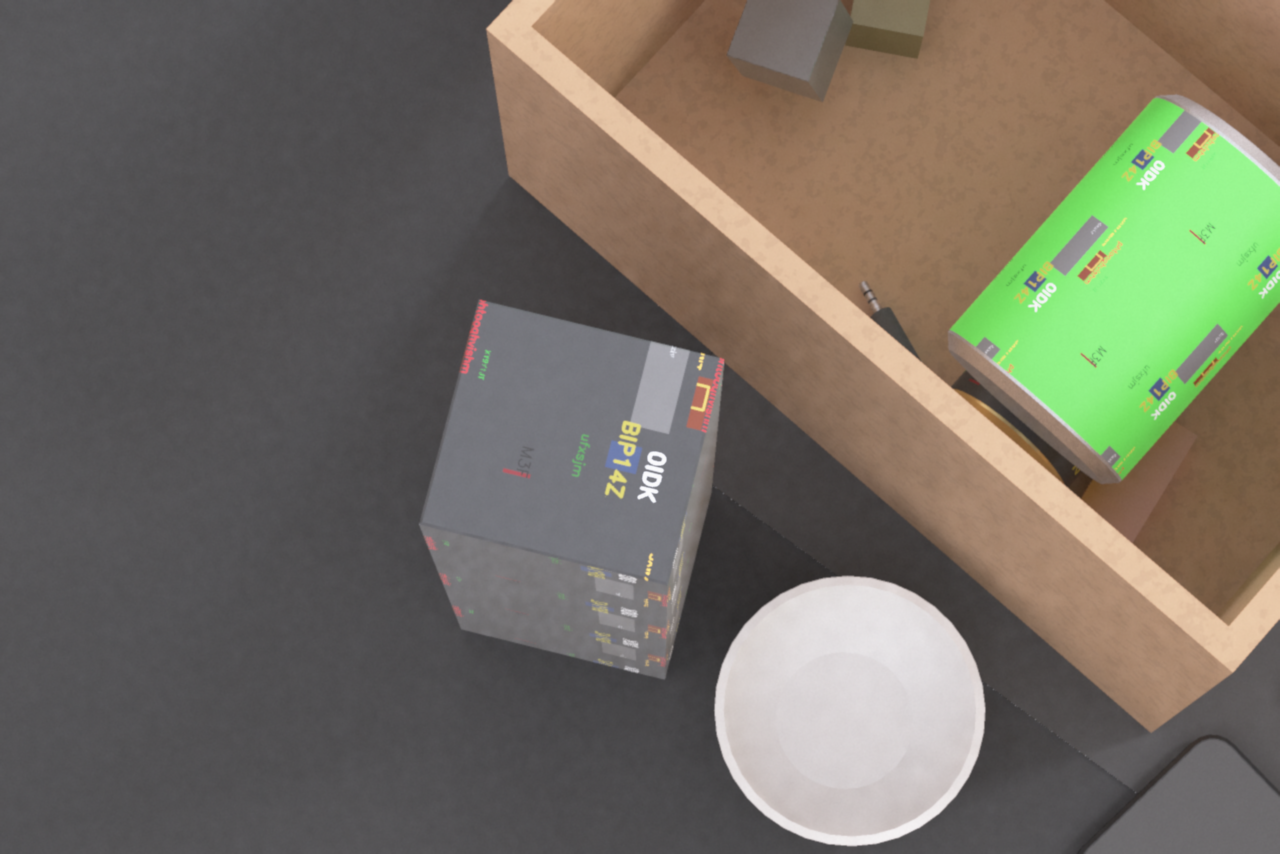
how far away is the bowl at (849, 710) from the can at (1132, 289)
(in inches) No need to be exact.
8
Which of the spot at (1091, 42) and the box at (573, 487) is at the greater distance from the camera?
spot at (1091, 42)
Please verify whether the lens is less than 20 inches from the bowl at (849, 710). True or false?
False
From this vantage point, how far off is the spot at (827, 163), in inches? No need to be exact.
48
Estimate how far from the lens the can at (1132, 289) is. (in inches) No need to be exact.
42
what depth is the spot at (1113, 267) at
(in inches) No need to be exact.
42
